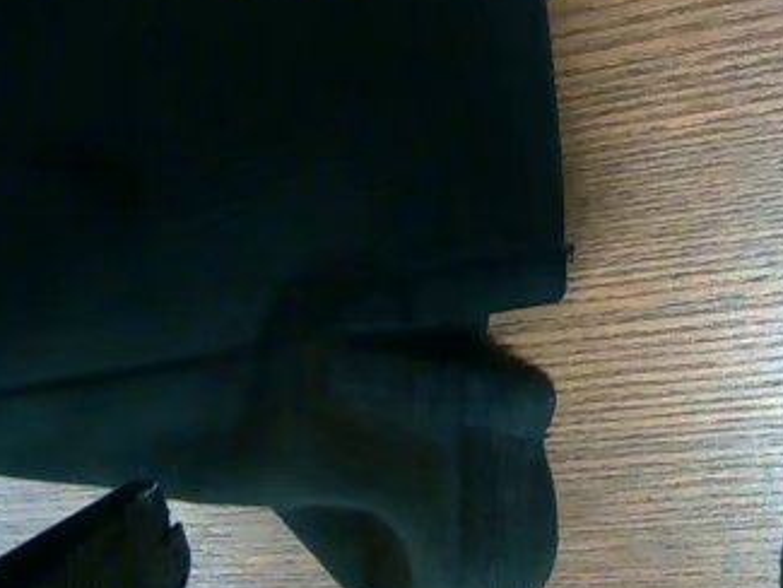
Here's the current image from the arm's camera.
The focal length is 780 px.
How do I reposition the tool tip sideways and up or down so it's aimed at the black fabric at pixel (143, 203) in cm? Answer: 6.3 to the left, 1.8 up
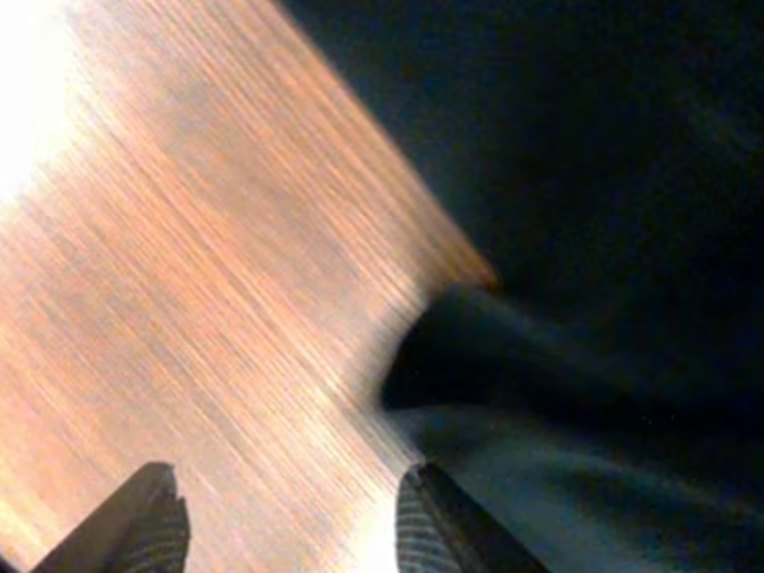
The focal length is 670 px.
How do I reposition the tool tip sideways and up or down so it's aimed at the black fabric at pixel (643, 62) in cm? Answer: 4.9 to the right, 5.7 up
